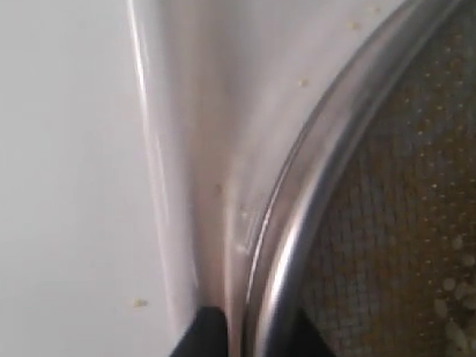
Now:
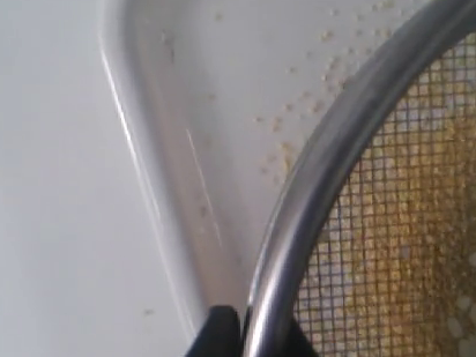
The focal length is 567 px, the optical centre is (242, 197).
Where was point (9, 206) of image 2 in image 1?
out of view
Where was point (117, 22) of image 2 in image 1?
out of view
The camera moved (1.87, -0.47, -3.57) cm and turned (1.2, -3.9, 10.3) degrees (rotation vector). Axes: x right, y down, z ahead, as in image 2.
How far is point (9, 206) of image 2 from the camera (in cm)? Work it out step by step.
Match in image 1: out of view, so can't triangulate
Depth by eye ≈ 16.2 cm
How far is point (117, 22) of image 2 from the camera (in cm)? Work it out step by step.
Match in image 1: out of view, so can't triangulate
Depth by eye ≈ 16.0 cm
